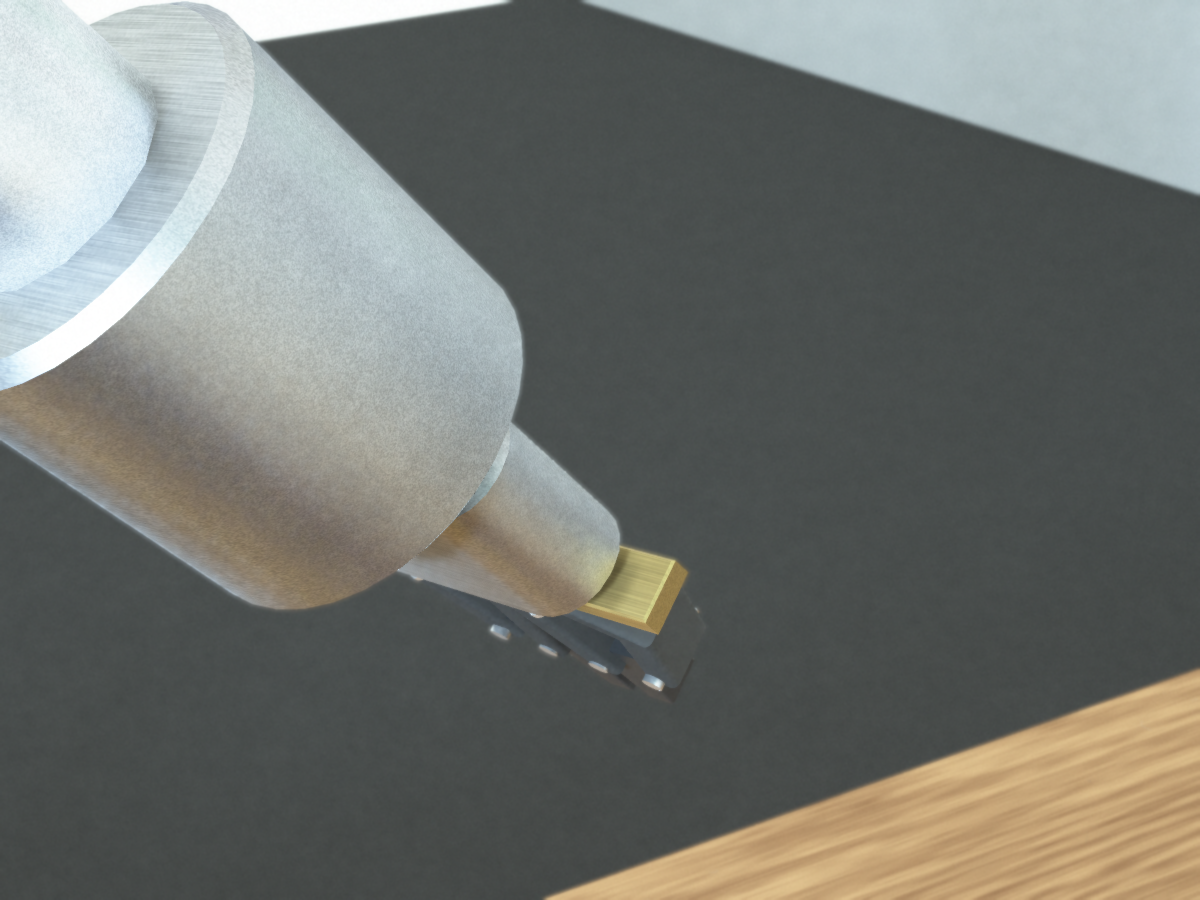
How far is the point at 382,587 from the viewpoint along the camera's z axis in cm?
246.9

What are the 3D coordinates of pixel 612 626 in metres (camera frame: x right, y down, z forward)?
(0.002, 0.034, 0.356)

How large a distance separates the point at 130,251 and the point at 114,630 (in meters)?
2.227

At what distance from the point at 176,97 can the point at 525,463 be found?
89mm

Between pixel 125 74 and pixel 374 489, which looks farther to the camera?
pixel 374 489

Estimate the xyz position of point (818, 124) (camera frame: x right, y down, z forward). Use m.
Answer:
(0.471, -0.702, 3.968)

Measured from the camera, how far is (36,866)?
6.607 ft

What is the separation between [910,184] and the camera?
144.15 inches

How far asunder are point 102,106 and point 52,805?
1.972 metres

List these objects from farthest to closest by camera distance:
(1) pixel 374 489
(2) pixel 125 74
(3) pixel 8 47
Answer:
(1) pixel 374 489
(2) pixel 125 74
(3) pixel 8 47

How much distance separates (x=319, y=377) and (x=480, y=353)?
0.117 feet

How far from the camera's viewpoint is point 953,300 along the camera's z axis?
3197 mm

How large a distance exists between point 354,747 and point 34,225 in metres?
1.967

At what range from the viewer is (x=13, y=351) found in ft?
0.860

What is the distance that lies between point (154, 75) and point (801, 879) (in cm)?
66.9

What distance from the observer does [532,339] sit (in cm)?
310.2

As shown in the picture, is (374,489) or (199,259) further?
(374,489)

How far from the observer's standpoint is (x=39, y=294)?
266 mm

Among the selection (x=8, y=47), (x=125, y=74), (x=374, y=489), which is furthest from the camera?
(x=374, y=489)

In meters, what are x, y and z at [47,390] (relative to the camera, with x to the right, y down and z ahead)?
(-0.079, -0.009, 0.264)

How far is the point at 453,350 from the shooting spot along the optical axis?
30.1cm

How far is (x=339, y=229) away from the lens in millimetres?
280

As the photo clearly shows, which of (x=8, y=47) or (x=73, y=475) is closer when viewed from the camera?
(x=8, y=47)
